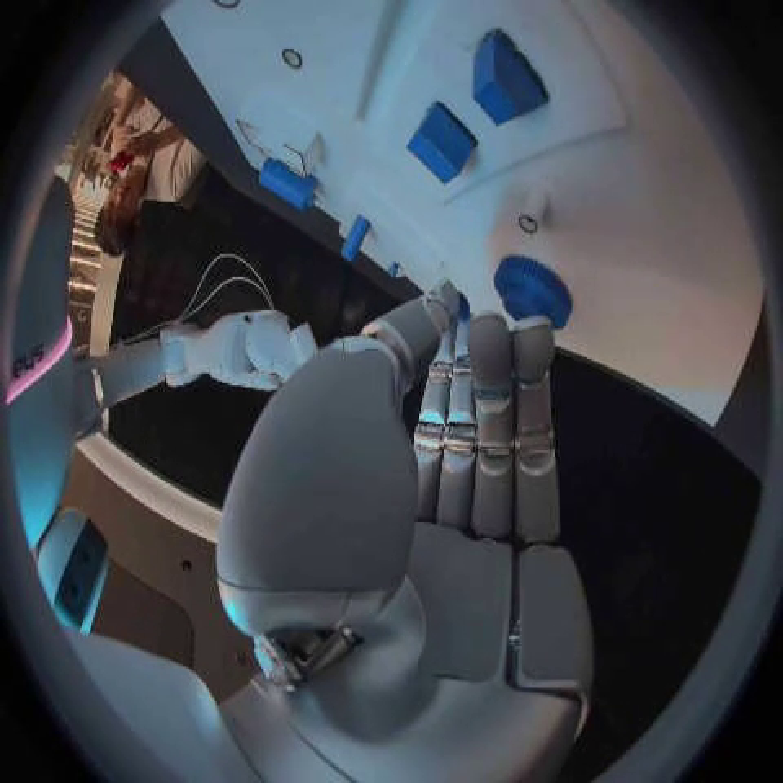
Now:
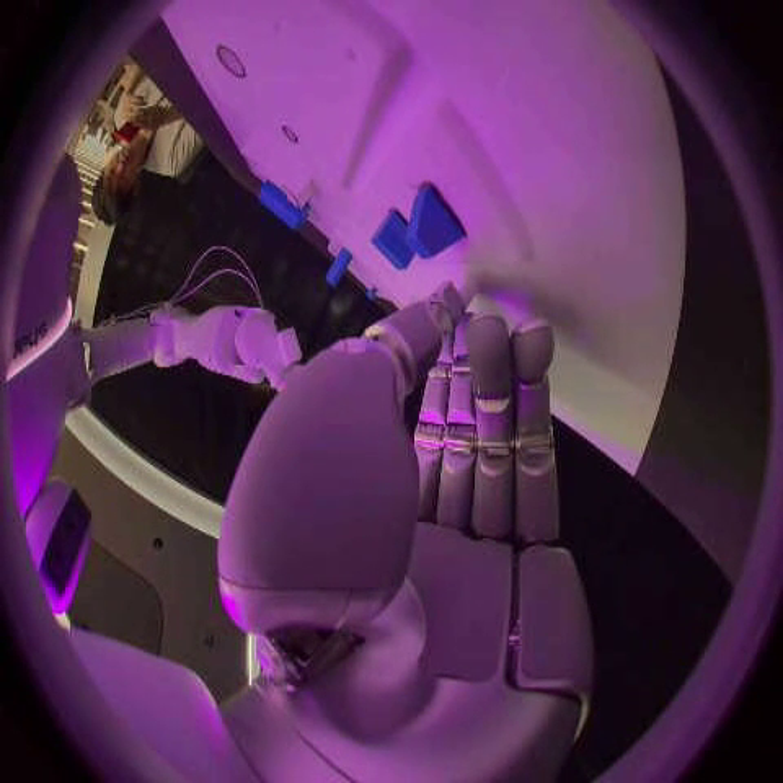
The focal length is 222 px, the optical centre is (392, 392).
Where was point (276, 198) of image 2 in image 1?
[278, 176]
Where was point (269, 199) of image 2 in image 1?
[270, 180]
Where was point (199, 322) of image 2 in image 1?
[209, 334]
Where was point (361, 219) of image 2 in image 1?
[382, 158]
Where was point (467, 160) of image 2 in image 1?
out of view
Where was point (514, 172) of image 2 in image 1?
out of view
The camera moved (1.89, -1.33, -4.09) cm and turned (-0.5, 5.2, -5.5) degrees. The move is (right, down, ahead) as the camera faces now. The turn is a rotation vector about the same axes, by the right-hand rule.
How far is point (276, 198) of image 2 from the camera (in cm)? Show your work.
Match in image 1: (278, 176)
Lens distortion: too large to triangulate
Depth by eye ≈ 19.8 cm
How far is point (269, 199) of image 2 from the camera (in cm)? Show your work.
Match in image 1: (270, 180)
Lens distortion: too large to triangulate
Depth by eye ≈ 19.9 cm
